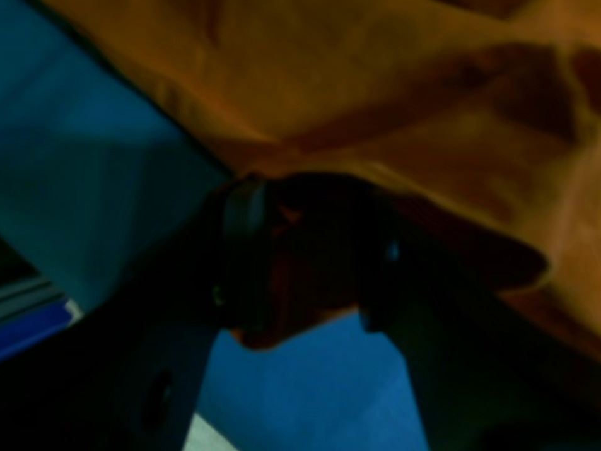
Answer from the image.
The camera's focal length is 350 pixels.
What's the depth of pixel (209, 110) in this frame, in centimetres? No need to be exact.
About 13 cm.
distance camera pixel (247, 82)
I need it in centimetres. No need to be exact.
About 13 cm.
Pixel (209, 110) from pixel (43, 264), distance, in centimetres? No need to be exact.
About 10 cm.
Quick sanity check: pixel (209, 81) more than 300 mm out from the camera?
No.
